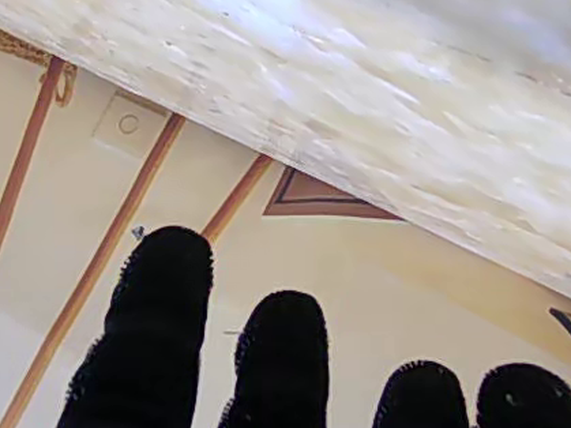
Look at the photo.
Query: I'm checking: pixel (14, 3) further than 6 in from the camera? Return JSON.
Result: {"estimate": true}
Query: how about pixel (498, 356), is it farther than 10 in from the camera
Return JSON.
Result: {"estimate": true}
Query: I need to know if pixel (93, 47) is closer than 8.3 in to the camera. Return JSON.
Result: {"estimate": false}
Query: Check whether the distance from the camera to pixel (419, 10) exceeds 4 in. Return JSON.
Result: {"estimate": true}
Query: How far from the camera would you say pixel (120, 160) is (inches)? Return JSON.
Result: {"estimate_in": 21.4}
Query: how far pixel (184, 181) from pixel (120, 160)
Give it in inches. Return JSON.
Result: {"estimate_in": 2.1}
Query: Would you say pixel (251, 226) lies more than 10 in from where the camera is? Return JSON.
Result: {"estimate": true}
